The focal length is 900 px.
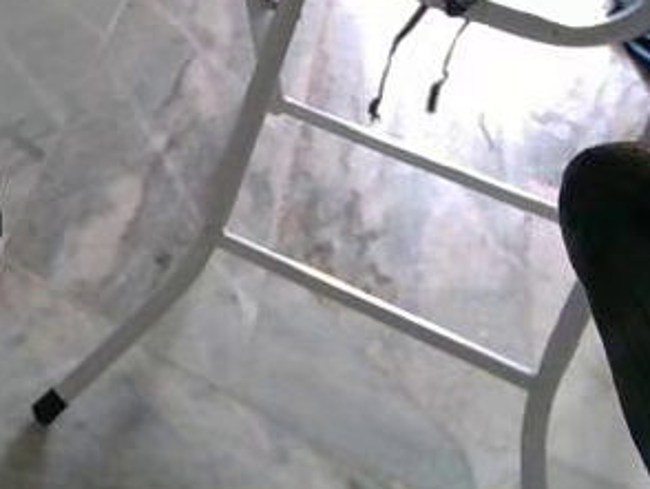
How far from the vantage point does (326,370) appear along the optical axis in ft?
3.281

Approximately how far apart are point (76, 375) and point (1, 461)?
0.351 ft

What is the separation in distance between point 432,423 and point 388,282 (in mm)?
178

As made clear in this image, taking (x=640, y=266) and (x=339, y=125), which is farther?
(x=339, y=125)

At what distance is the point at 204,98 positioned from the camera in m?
1.241

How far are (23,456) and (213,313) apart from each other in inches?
10.07

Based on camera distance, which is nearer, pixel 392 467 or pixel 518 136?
pixel 392 467

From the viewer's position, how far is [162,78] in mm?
1255

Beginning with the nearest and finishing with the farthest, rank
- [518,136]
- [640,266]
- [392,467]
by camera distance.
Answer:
[640,266] → [392,467] → [518,136]

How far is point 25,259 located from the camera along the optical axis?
101.8cm

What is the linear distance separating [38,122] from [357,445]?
58.5 cm

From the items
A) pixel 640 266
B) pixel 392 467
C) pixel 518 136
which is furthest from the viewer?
pixel 518 136

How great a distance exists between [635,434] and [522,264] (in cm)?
106.5

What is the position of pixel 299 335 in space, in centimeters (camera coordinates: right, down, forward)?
(-3.1, 9.8, 102.2)

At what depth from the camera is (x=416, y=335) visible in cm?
87.3

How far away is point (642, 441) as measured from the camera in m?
0.096

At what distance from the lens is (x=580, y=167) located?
0.343 ft

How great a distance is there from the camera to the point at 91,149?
1146 millimetres

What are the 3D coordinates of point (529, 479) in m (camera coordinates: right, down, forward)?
(0.177, 0.204, 0.860)

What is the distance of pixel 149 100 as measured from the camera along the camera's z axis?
4.003 ft

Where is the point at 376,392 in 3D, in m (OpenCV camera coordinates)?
(0.051, 0.154, 0.994)

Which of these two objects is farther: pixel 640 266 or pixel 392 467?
pixel 392 467

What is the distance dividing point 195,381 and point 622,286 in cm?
89.5
